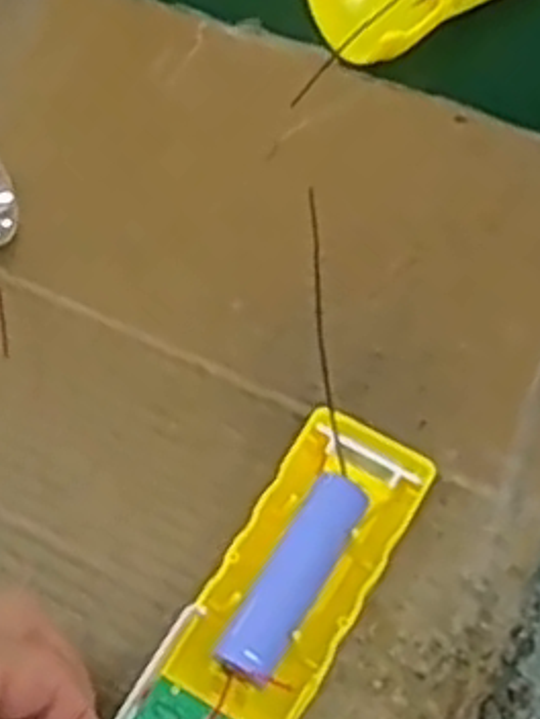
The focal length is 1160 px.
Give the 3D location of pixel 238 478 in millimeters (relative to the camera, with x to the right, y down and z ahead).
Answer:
(-11, 38, 376)

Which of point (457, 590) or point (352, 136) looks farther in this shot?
point (352, 136)

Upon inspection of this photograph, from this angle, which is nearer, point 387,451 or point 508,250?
point 387,451

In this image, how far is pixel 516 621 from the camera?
36.3cm

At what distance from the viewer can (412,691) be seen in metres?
0.355

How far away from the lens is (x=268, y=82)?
17.20 inches

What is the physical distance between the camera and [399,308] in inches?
15.71

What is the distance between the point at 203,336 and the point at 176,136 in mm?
82

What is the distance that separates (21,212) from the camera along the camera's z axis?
0.416m

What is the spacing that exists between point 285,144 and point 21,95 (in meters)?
0.103

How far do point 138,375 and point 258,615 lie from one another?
0.319 ft

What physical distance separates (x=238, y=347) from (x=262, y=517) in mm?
68

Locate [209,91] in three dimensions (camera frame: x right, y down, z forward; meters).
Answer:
(-0.023, -0.102, 0.438)

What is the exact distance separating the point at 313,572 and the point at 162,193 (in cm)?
15.4

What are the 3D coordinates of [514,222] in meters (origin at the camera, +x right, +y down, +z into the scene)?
(0.084, -0.048, 0.409)

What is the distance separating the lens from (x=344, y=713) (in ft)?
1.158

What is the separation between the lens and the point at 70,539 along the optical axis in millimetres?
371

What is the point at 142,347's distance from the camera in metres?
0.398

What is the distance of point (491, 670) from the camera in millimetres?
357

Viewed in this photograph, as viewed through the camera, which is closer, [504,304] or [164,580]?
[164,580]

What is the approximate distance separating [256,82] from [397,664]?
0.215 m
